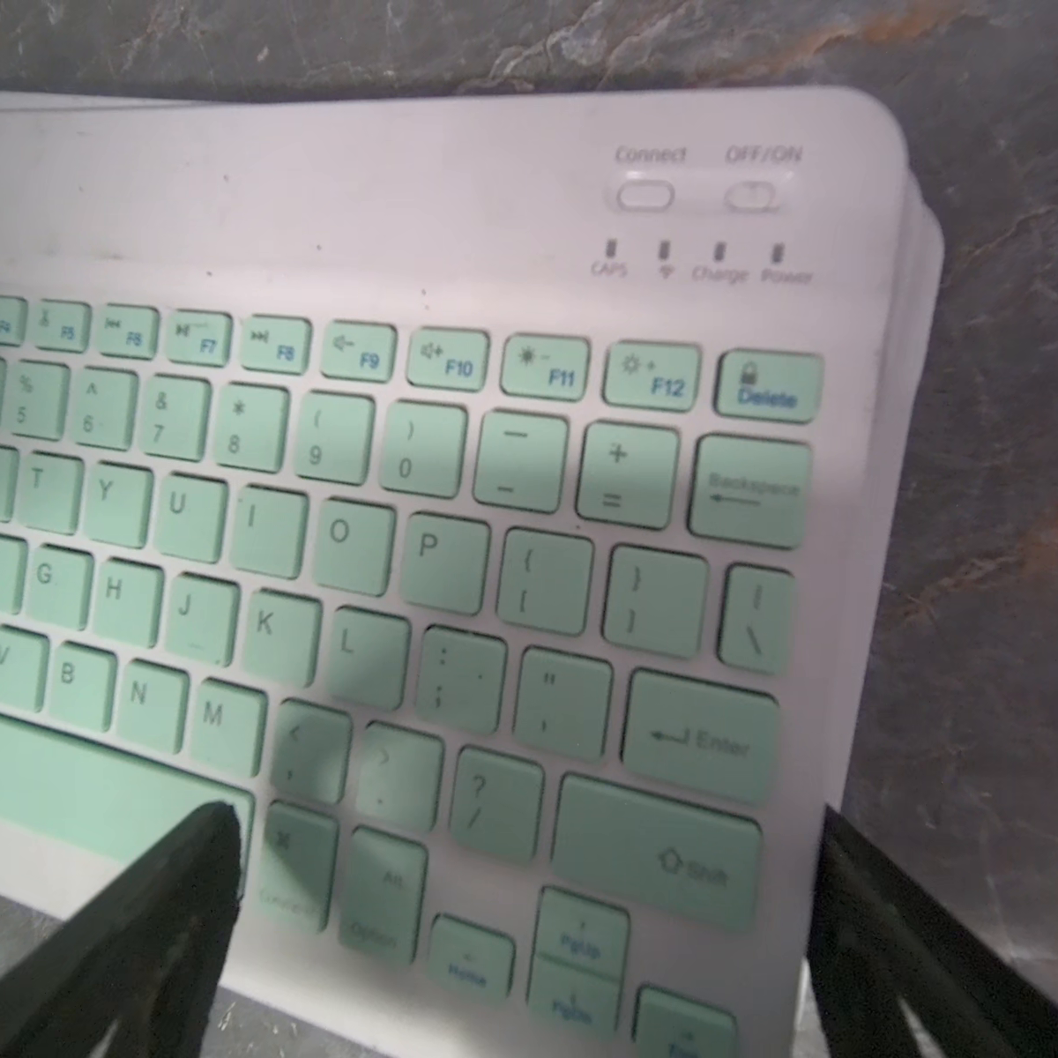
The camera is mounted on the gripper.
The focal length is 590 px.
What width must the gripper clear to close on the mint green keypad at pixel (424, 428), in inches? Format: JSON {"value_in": 0.6}
